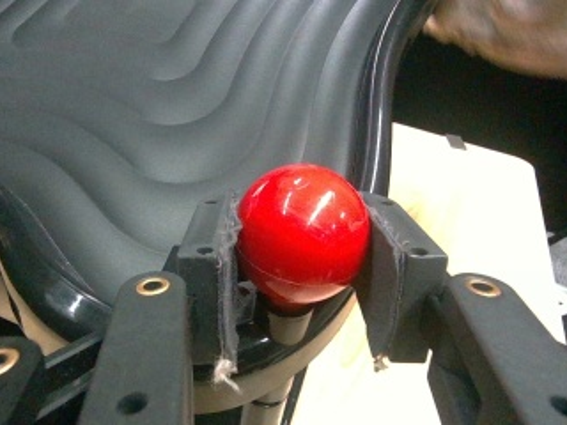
How much is the width of the red ball?
A: 67 mm
B: 31 mm
Answer:
B
How far is the red ball from where the picture was taken?
A: 10 mm
B: 84 mm
C: 42 mm
D: 21 mm
Answer:
B
